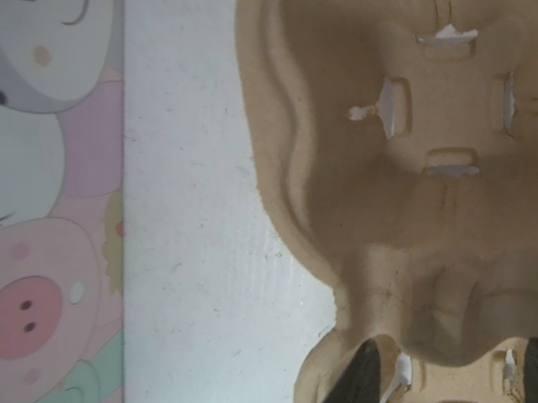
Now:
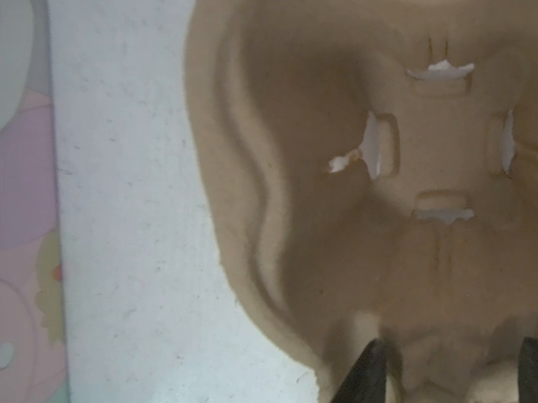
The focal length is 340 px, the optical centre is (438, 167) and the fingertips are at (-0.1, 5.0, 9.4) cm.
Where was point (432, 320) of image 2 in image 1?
[436, 245]
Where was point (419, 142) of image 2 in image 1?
[429, 103]
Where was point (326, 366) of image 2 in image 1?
[343, 286]
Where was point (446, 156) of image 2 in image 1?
[454, 116]
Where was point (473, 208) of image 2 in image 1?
[478, 166]
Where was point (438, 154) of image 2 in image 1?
[446, 114]
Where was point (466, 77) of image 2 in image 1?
[470, 42]
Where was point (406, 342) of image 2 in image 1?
[413, 265]
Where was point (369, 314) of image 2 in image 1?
[381, 246]
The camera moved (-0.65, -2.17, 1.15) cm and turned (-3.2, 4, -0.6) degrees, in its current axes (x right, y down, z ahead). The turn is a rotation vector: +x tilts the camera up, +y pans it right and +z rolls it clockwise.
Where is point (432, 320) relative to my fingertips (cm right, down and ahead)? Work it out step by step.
In image 1: (436, 245)
Lens distortion: small
With the camera's turn undone = (436, 245) rotated by (3.2, -4, 0.6) degrees = (412, 225)
Shift in y = 225 - 320 = -95 px
Pixels from centre = 225 - 167 = 58 px
Depth = (focal length * move down - pixels from centre * move ahead) / shift = (340 * (-2.17) - 58 * 1.15) / (-95) = (-737.8 - 66.7) / (-95) = -804.5 / (-95) = 8.5 cm
Right of the camera: about -0.2 cm
Down from the camera: about 3.6 cm
From the fingertips = (right, down, depth) - fingertips = (-0.2, 3.6, 8.5) - (-0.1, 5.0, 9.4) = (-0.1, -1.4, -0.9) cm
Between the fingers? maybe
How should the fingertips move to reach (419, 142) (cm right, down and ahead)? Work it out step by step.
In image 1: (429, 103)
Lens distortion: small
With the camera's turn undone = (429, 103) rotated by (3.2, -4, 0.6) degrees = (406, 83)
Shift in y = 83 - 142 = -59 px
Pixels from centre = 83 - 167 = -84 px
Depth = (focal length * move down - pixels from centre * move ahead) / shift = (340 * (-2.17) - (-84) * 1.15) / (-59) = (-737.8 - (-96.6)) / (-59) = -641.2 / (-59) = 10.9 cm
Right of the camera = (x - centre x) * depth / focal length = (419 - 438) * 10.9 / 340 = -0.6 cm
Down from the camera = (y - centre y) * depth / focal length = (142 - 167) * 10.9 / 340 = -0.8 cm
From the fingertips = (right, down, depth) - fingertips = (-0.6, -0.8, 10.9) - (-0.1, 5.0, 9.4) = (-0.5, -5.8, 1.5) cm
Between the fingers? no
